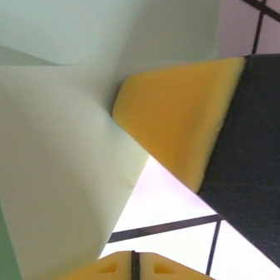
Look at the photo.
Relative to where the gripper currently aims, the sheet near <83, 20> lies 1.5 cm left and 6.3 cm up.
For the fingertips to be even with the sheet near <83, 20>, the arm must advance 3.3 cm.
